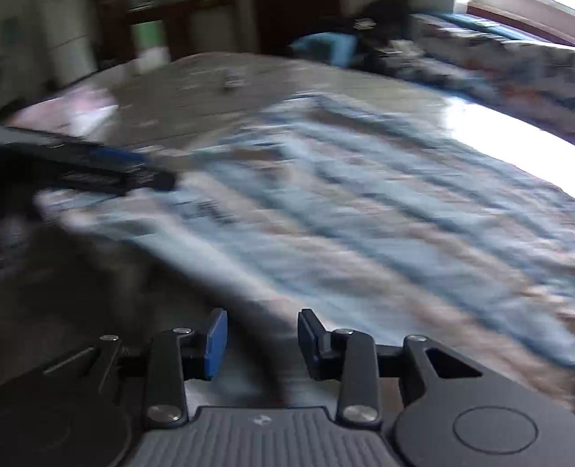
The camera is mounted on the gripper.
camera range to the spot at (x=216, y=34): 2.667m.
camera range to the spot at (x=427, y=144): 0.363m.
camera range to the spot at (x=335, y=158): 0.346m.
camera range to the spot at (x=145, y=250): 0.247m.
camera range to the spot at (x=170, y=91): 0.548m.
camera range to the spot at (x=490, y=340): 0.179m.
